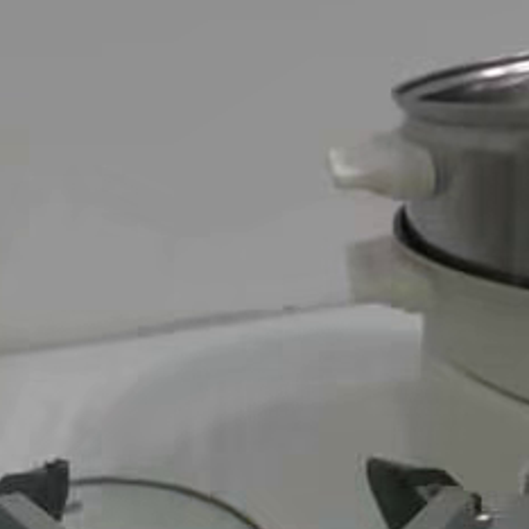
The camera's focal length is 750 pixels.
Actual length of the handle at x=383, y=166, please.
Answer:
Estimated 50 mm.
Please tell me the depth of the handle at x=383, y=166 as seen from the camera.
Answer:
About 347 mm from the camera.
